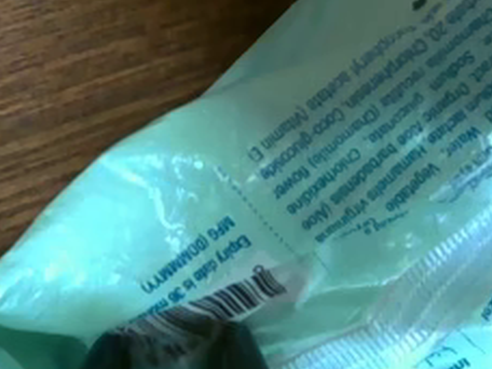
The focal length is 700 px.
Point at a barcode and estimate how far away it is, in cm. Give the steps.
Location: (182, 324)
Edges: (153, 340), (280, 285)
Apparent size = √((280 - 153)² + (340 - 285)²) = 138 px
Actual size ≈ 1.7 cm
Depth = focal length × actual size / apparent size = 700 × 1.7 / 138 = 8.6 cm
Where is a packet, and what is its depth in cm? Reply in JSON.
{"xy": [417, 197], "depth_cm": 8.4}
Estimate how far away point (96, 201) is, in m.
0.081
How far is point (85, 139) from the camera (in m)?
0.095
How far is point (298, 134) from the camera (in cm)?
7.9
